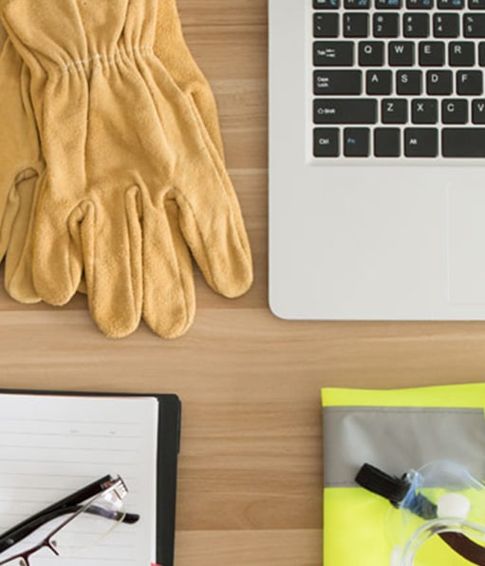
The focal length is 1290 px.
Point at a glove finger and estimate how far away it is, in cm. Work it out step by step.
Pixel: (214, 225)
Edge pixels: (193, 157), (234, 295)
Apparent span = sqrt((234 - 193)**2 + (295 - 157)**2) = 144 px
Real span ~ 8.9 cm
Distance = focal length * real span / apparent span = 1290 * 8.9 / 144 = 79.7 cm
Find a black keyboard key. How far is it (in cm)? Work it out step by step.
Pixel: (345, 111)
Edge pixels: (313, 111), (376, 111)
Apparent span = 376 - 313 = 63 px
Real span ~ 3.8 cm
Distance = focal length * real span / apparent span = 1290 * 3.8 / 63 = 77.8 cm
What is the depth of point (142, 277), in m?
0.794
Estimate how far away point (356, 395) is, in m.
0.789
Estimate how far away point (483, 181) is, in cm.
79.3
